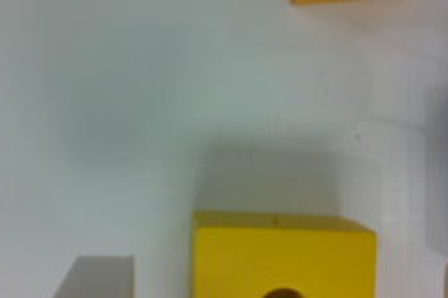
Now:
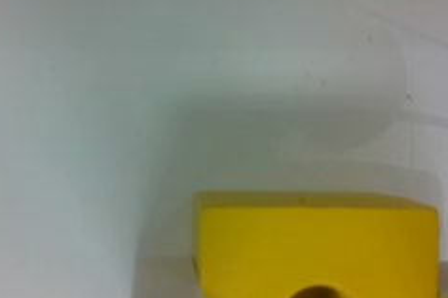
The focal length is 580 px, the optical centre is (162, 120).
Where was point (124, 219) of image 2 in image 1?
[132, 236]
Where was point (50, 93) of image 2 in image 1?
[72, 136]
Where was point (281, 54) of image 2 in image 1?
[257, 103]
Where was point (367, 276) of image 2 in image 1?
[320, 280]
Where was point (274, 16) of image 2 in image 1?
[250, 72]
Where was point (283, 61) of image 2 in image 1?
[258, 109]
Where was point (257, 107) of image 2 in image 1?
[238, 145]
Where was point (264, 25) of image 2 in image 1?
[243, 80]
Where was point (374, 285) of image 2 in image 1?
[326, 288]
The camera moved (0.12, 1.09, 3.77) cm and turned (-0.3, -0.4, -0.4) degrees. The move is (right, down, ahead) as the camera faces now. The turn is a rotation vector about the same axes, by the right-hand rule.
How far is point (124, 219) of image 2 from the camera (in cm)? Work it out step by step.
In image 1: (132, 236)
Lens distortion: small
Without the rotation = (132, 236) rotated by (0.3, 0.4, 0.4) degrees = (135, 233)
Parallax in y = 233 - 219 = 14 px
Pixels from centre = 233 - 120 = 113 px
Depth = (focal length × move down - pixels from centre × move ahead) / parallax = (580 × 1.09 - 113 × 3.77) / 14 = (632.2 - 426.01) / 14 = 206.19 / 14 = 14.7 cm
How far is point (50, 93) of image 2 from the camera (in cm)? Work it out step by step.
In image 1: (72, 136)
Lens distortion: small
Without the rotation = (72, 136) rotated by (0.3, 0.4, 0.4) degrees = (76, 132)
Parallax in y = 132 - 93 = 39 px
Pixels from centre = 132 - 120 = 12 px
Depth = (focal length × move down - pixels from centre × move ahead) / parallax = (580 × 1.09 - 12 × 3.77) / 39 = (632.2 - 45.24) / 39 = 586.96 / 39 = 15.1 cm
